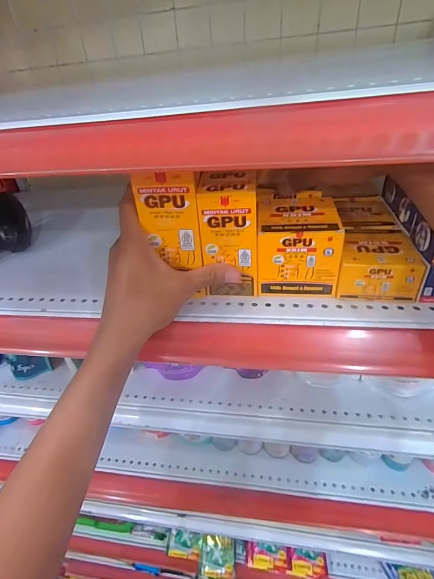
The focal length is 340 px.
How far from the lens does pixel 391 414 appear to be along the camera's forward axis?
430mm

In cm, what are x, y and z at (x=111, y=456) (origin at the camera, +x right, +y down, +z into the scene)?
(-17.2, 26.4, 55.3)

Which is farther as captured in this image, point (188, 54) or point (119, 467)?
point (119, 467)

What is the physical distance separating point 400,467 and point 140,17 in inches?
29.60

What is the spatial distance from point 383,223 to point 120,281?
0.262 m

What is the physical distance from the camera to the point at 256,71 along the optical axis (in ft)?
1.602

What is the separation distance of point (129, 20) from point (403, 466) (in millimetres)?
760

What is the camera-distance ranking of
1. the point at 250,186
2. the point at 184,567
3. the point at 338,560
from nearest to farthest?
1. the point at 250,186
2. the point at 338,560
3. the point at 184,567

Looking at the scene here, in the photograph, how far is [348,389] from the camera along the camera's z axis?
0.452 metres

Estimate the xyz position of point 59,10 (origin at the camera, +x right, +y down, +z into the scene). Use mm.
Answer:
(-239, -424, 456)

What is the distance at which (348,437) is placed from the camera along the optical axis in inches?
16.60

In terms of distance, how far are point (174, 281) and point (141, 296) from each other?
3.2cm

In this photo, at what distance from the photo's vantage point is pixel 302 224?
0.300 metres

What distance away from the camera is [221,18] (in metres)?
0.450

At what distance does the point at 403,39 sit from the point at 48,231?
56.9 centimetres

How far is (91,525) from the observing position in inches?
28.53

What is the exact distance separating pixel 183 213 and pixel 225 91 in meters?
0.329

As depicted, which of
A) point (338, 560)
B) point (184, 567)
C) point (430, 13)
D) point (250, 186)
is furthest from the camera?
point (184, 567)

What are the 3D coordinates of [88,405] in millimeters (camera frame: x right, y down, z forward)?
(-102, 90, 266)

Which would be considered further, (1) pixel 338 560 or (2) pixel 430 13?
(1) pixel 338 560

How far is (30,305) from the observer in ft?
1.144

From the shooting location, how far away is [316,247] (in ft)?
0.967

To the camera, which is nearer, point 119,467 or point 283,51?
point 283,51
